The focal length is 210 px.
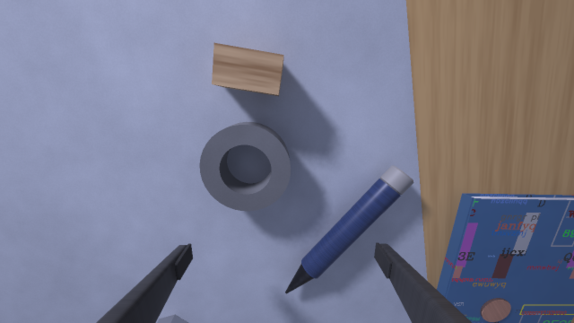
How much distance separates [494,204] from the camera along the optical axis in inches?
6.04

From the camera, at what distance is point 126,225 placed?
0.529ft

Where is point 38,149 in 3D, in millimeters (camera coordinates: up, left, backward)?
(8, 168, -145)

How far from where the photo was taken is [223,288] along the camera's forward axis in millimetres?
179

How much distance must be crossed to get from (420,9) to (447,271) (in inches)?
7.57

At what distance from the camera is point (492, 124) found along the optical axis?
0.485 ft

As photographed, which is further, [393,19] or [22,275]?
[22,275]

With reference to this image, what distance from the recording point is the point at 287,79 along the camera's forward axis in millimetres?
137

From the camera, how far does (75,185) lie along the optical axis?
152mm

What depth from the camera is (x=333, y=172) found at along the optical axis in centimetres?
15.4

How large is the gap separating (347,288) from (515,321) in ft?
0.48

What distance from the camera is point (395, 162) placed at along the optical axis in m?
0.15

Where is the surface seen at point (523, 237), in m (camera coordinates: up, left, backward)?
(-0.057, -0.178, -0.161)

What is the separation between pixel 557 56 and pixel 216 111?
0.729ft

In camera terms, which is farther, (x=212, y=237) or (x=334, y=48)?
(x=212, y=237)

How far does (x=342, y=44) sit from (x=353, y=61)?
0.041 feet

